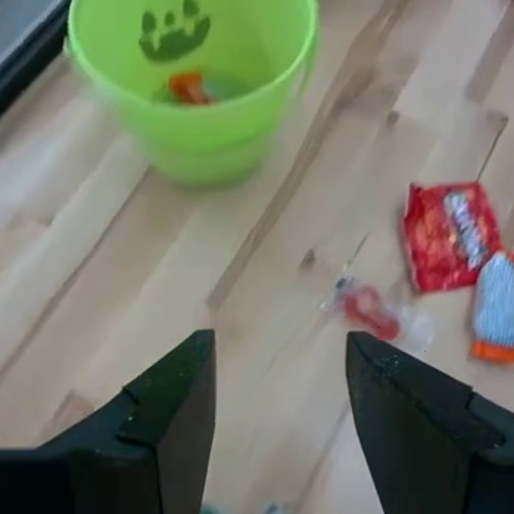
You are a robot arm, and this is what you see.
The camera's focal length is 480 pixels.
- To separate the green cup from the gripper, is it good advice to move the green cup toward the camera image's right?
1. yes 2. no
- 2
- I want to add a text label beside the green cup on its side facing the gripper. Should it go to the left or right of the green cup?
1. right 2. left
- 1
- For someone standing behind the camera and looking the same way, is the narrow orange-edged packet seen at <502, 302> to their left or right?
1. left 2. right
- 2
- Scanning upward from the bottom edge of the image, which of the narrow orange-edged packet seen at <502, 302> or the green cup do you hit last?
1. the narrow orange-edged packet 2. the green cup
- 2
